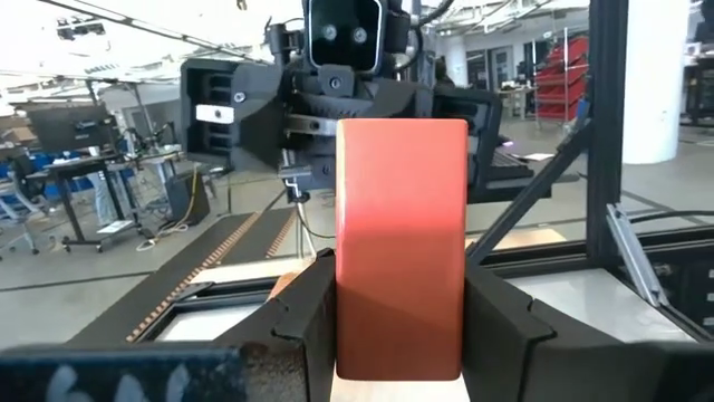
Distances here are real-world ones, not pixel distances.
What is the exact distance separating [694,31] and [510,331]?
5.691 meters

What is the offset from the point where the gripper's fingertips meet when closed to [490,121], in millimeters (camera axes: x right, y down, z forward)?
(61, -65, 88)

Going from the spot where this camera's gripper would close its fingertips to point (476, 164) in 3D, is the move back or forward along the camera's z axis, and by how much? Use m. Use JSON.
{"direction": "forward", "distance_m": 0.094}

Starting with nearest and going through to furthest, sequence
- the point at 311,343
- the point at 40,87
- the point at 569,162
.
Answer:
1. the point at 311,343
2. the point at 569,162
3. the point at 40,87

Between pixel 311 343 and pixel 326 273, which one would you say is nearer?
pixel 311 343

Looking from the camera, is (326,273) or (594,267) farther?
(594,267)

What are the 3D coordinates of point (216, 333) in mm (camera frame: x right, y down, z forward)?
(-219, 197, 550)

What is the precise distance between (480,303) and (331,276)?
34 millimetres

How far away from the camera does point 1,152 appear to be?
353.3 centimetres

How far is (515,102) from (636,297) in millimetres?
5003

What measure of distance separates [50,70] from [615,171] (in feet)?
18.729

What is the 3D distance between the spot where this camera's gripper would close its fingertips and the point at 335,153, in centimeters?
12.5

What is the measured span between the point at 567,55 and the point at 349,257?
572.2cm

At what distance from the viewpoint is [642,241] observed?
0.581 m

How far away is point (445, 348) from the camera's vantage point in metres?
0.083

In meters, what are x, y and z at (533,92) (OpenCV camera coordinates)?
(2.354, -1.520, 4.872)

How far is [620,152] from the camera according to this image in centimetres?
50.5

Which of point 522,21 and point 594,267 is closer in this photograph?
point 594,267

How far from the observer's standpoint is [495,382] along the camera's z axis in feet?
0.235

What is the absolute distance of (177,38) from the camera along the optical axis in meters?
4.444

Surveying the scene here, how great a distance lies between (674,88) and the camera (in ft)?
11.292

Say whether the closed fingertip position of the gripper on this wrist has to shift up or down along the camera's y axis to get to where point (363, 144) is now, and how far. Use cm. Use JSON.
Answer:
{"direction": "up", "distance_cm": 3.2}

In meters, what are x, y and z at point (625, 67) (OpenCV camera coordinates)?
(0.351, -0.181, 0.473)

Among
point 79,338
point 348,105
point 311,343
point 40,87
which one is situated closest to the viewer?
point 311,343

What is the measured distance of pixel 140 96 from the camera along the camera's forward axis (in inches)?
180.60

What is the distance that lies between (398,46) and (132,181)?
4732mm

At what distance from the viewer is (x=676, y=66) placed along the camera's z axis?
3384mm
